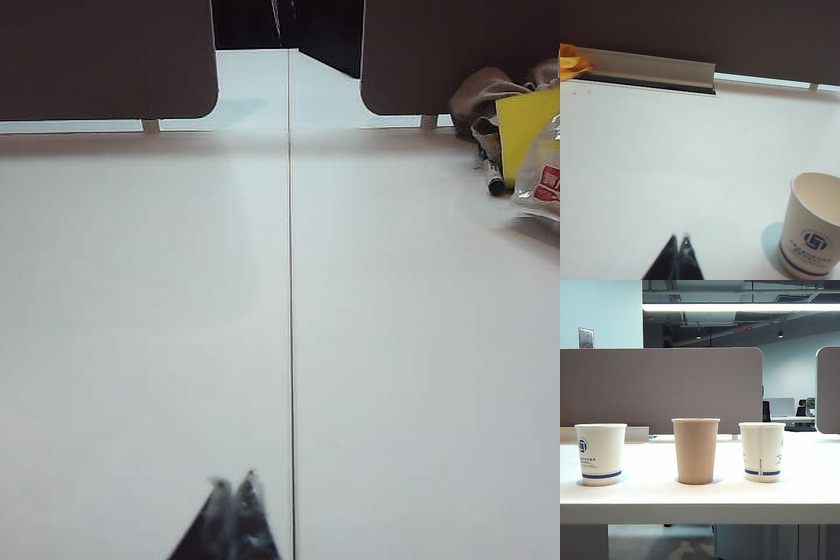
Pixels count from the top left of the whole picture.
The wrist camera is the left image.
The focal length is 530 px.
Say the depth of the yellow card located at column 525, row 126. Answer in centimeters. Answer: Approx. 56.0 cm.
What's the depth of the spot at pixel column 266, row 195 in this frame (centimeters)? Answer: Approx. 57.5 cm.
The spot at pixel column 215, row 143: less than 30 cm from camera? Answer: No.
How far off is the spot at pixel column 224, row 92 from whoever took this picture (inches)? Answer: Approx. 39.3 in.
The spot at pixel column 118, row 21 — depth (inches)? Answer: Approx. 27.3 in.
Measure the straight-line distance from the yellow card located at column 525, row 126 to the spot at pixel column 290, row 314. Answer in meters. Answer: Approx. 0.360 m.
